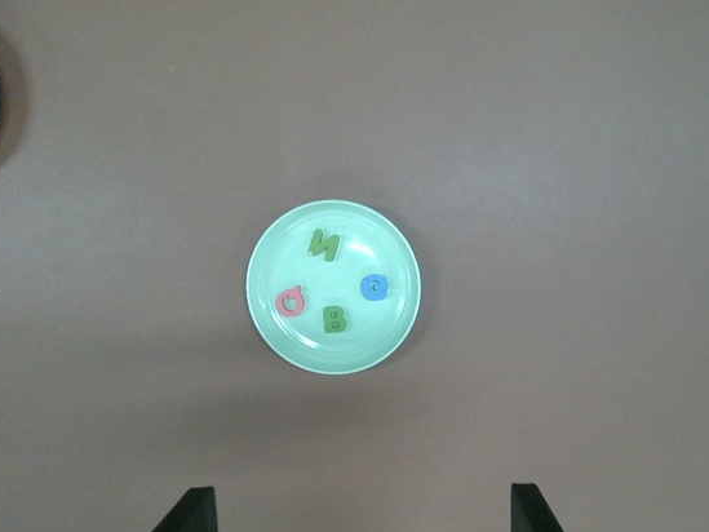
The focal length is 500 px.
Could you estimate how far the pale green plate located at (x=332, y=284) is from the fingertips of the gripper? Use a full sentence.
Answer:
The gap between the jaw tips and the pale green plate located at (x=332, y=284) is about 439 millimeters.
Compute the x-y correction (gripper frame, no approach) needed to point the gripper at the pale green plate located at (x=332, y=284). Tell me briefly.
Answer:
Shift 61 millimeters to the left and 42 millimeters up.
